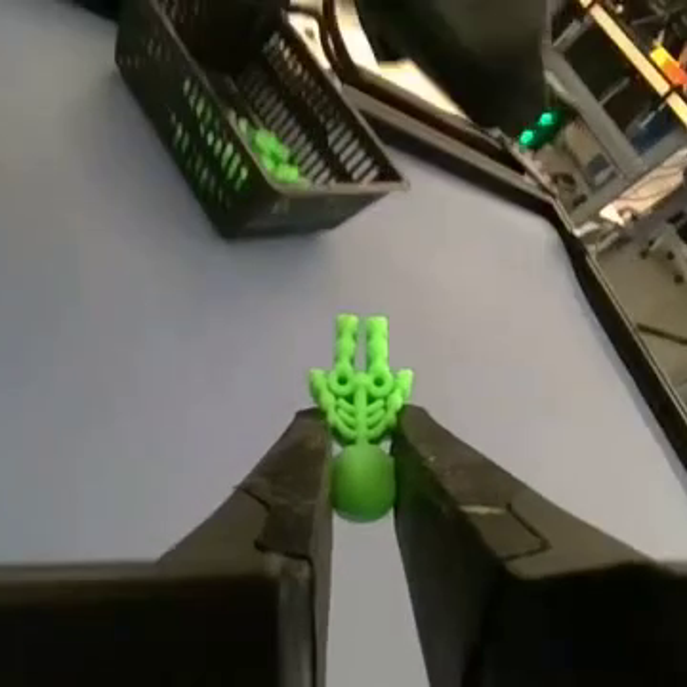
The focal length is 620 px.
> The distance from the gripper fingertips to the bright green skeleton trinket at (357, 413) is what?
~0.3 inches
